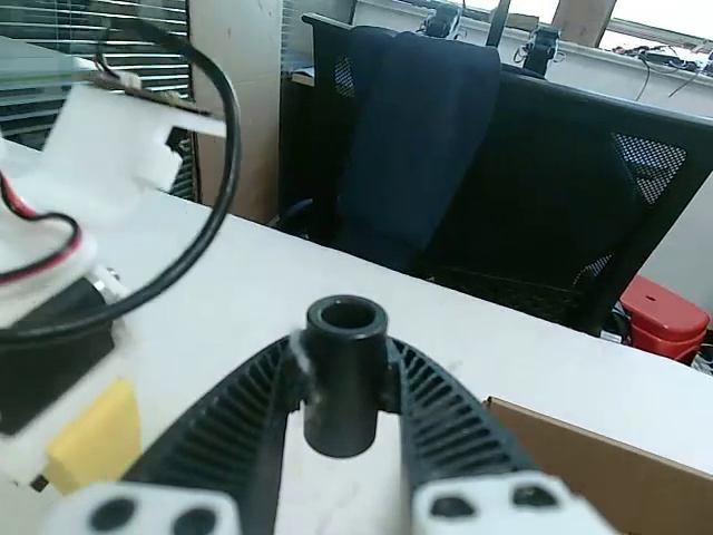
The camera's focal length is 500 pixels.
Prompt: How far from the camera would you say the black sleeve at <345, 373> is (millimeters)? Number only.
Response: 118

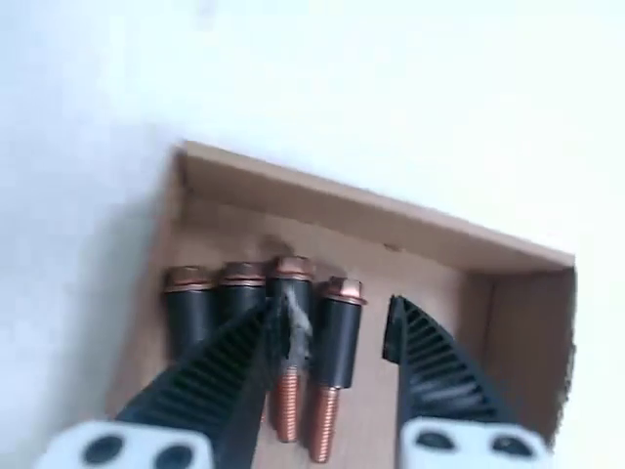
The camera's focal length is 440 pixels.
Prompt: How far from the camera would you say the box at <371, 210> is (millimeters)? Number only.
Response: 152

